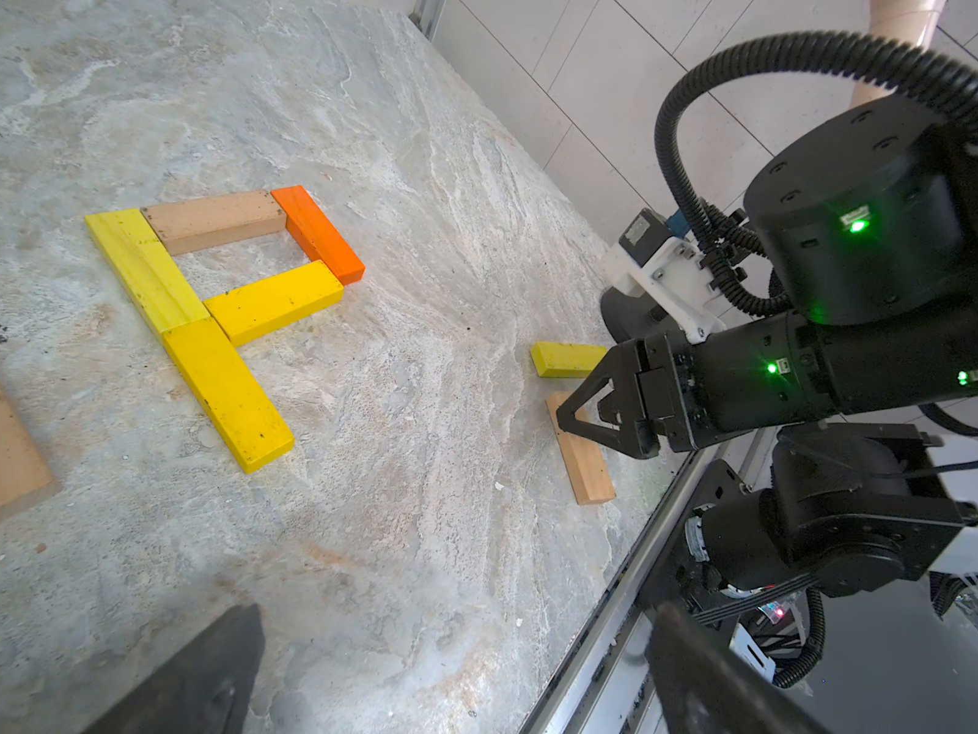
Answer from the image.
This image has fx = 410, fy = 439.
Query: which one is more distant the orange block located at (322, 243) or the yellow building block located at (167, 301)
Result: orange block
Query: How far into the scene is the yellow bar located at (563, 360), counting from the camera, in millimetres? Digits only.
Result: 381
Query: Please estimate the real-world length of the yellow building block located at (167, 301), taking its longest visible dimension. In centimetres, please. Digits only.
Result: 8.7
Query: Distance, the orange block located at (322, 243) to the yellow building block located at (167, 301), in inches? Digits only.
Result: 4.5
